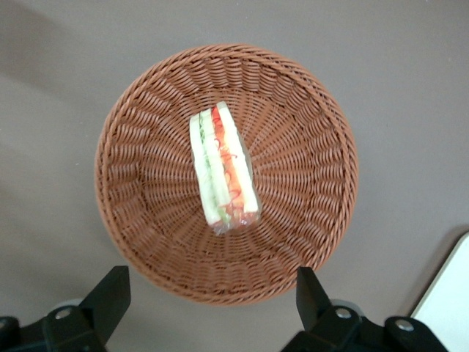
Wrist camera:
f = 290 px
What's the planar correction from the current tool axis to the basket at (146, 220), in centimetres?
To center the basket at (146, 220) on the tool axis, the gripper moves 9.9 centimetres to the left and 3.0 centimetres down.
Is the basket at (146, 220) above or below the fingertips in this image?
The basket at (146, 220) appears above the fingertips in the image.
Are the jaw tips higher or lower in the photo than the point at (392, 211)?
The jaw tips are lower in the photo.
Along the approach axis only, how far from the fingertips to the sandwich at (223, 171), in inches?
Approx. 4.1 inches.
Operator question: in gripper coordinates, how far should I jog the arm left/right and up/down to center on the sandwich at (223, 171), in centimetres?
Aligning the claw with the sandwich at (223, 171) in gripper coordinates takes 0.1 centimetres to the right and 4.4 centimetres up.
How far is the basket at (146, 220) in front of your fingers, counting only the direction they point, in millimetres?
About 191 millimetres.
